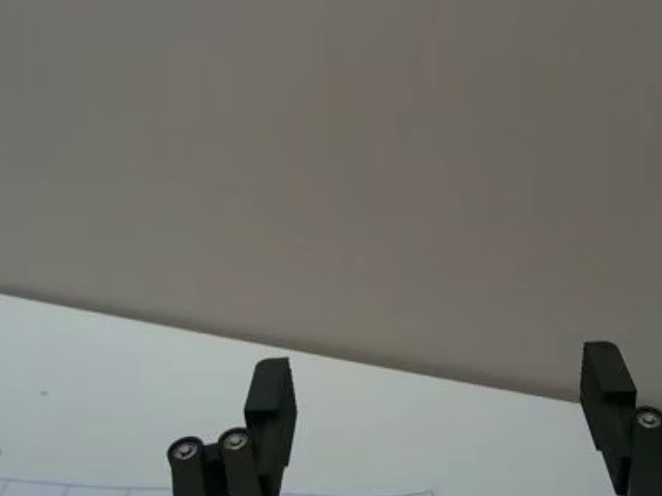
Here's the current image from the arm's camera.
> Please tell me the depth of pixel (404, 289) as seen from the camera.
around 0.443m
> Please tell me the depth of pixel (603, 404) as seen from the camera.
around 0.148m
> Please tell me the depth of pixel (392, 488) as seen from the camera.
around 0.376m
